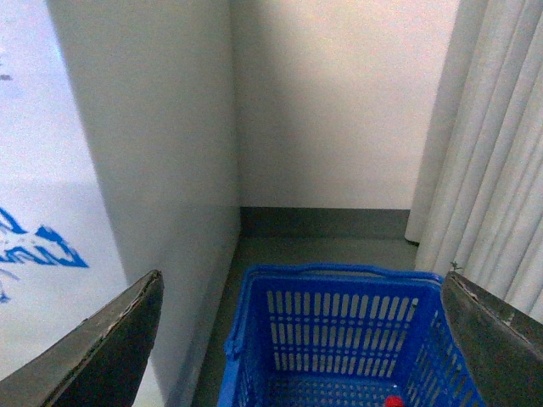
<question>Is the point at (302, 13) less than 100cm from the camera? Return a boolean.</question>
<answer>True</answer>
